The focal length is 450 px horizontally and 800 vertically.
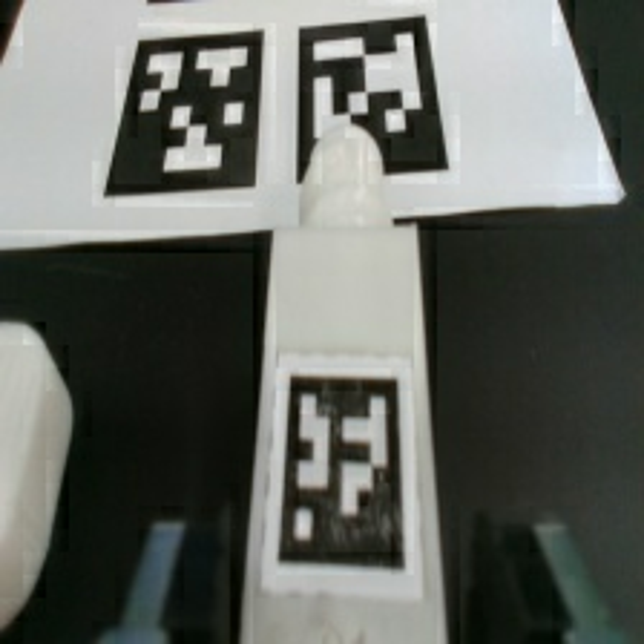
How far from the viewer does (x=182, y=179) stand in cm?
14.6

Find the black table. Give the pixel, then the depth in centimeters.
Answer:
(547, 346), 11.8 centimeters

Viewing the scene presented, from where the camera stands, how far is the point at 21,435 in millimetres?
93

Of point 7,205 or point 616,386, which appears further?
point 7,205

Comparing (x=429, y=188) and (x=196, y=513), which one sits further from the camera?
(x=429, y=188)

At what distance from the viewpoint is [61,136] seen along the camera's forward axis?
156mm

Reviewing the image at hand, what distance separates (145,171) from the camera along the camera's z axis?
0.148 meters

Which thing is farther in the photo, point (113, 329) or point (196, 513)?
point (113, 329)

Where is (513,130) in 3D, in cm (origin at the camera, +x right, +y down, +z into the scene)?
(6.0, -3.4, 14.8)

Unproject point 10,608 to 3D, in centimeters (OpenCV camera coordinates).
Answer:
(-6.3, 3.2, 8.9)

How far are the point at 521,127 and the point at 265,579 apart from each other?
0.397 ft

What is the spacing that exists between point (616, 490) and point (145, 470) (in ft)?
0.361

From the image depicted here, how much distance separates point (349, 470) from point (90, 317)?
88 millimetres

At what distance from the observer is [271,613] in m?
0.069

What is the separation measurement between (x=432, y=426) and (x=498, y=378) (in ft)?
0.063

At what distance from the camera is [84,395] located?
118 millimetres

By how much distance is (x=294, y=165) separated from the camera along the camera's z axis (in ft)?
0.479

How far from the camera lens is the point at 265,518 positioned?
74mm

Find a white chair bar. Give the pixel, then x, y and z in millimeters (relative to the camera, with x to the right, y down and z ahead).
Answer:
(346, 317), at (4, 0, 88)
